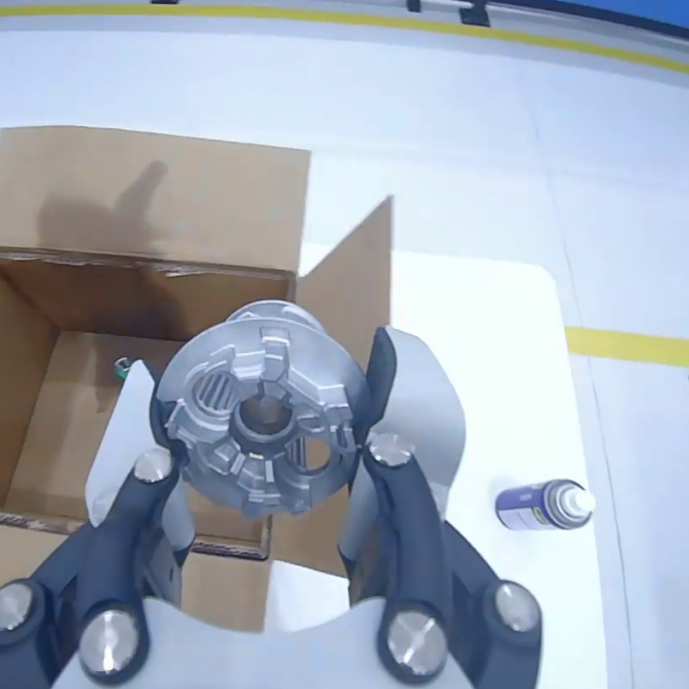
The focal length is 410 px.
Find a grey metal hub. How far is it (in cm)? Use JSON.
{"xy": [262, 426], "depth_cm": 11.1}
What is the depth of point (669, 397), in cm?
112.2
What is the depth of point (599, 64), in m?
1.737
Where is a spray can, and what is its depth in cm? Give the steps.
Pixel: (537, 503)
Opposite edges: (544, 482), (545, 529)
Size in pixels = sqrt((545 - 544)^2 + (529 - 482)^2) = 47 px
Actual size ≈ 4.4 cm
Depth = focal length * actual size / size in pixels = 410 * 4.4 / 47 = 38.4 cm
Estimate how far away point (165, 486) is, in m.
0.086
